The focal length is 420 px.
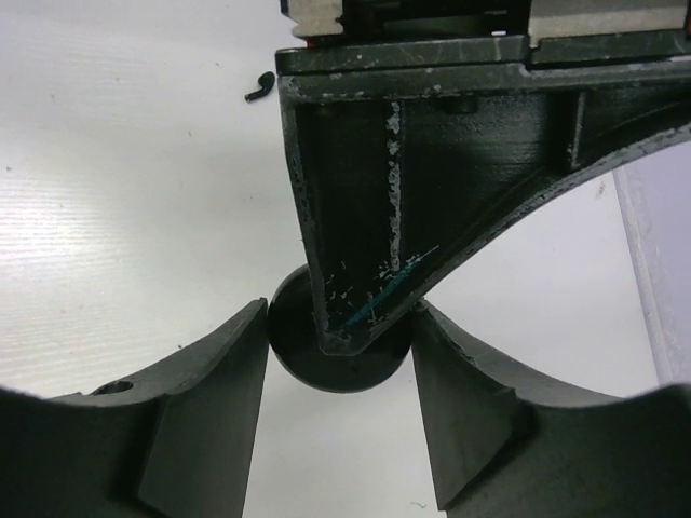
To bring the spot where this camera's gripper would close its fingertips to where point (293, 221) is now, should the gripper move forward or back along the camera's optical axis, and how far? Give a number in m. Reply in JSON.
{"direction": "forward", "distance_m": 0.203}

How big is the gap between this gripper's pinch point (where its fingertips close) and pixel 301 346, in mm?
20

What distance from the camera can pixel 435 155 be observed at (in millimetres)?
98

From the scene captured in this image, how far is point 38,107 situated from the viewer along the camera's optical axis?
0.28 meters

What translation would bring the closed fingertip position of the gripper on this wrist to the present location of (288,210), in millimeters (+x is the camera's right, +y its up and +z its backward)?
(-45, 58, -203)

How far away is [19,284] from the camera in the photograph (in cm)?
26.4

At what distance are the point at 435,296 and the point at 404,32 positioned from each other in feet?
1.12

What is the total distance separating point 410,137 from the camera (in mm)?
95

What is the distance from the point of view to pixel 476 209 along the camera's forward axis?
0.342ft

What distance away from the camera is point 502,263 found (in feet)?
1.48

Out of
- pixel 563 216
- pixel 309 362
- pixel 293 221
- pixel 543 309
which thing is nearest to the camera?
pixel 309 362

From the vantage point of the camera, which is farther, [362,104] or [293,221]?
[293,221]

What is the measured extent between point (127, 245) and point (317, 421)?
19.4 centimetres

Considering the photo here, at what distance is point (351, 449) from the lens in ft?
1.12

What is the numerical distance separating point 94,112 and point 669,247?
2.098 ft

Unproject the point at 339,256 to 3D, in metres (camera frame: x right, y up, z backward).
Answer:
(-0.002, 0.001, -0.116)

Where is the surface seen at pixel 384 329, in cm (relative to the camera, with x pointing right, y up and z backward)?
(1.2, -2.1, -12.8)

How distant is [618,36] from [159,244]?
29.5 cm

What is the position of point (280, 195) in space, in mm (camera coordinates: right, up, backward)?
(-54, 54, -351)

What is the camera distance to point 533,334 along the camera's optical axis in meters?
0.46

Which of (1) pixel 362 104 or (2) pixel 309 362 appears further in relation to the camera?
(2) pixel 309 362

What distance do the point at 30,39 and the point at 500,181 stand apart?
1.135ft

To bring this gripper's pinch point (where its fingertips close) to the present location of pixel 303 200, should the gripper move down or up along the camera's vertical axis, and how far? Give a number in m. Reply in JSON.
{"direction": "up", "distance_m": 0.032}

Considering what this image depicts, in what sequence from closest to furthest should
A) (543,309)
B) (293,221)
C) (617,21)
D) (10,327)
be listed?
1. (617,21)
2. (10,327)
3. (293,221)
4. (543,309)

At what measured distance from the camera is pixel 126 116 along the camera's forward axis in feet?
1.01

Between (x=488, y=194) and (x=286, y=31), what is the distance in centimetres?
34.9

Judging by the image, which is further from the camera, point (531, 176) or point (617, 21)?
point (531, 176)
